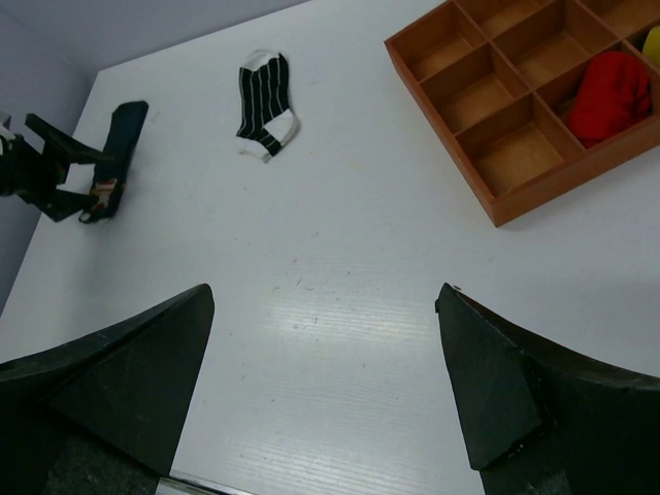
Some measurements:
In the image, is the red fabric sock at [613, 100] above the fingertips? Yes.
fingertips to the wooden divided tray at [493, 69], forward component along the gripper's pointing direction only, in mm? 359 mm.
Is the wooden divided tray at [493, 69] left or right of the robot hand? Right for the wooden divided tray at [493, 69].
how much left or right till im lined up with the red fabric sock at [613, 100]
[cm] From here, 24.3 cm right.
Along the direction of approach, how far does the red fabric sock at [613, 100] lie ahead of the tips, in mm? It's 241 mm.
